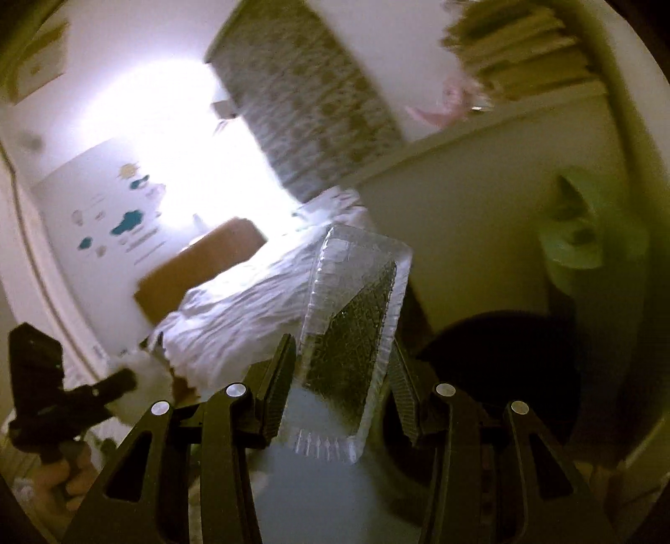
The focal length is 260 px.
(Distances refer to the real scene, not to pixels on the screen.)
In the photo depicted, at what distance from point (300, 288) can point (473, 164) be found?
72.9 centimetres

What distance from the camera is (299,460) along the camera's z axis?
0.779 feet

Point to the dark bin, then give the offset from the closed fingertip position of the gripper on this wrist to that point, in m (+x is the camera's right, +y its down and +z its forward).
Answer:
(503, 368), offset (0.258, 0.103, 0.197)

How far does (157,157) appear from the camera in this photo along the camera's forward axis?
2189mm

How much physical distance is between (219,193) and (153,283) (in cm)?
131.3

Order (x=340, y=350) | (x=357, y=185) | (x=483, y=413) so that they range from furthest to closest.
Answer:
(x=357, y=185), (x=340, y=350), (x=483, y=413)

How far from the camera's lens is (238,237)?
2742mm

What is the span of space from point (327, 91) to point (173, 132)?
6.800 ft

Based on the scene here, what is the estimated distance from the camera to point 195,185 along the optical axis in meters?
2.529

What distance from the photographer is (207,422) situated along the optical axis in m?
0.063

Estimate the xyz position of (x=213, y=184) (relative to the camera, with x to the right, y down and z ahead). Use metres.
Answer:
(-1.454, -1.115, 2.675)

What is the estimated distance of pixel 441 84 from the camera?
106.3cm

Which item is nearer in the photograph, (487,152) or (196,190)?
(487,152)

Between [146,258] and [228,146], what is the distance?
1.462 m

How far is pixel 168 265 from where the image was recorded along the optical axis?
2169mm

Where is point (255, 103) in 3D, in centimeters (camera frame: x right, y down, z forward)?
(-73.4, -158.4, 186.7)

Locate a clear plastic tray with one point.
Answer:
(356, 318)

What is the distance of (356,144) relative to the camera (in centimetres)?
167.3

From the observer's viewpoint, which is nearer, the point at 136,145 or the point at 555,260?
the point at 555,260
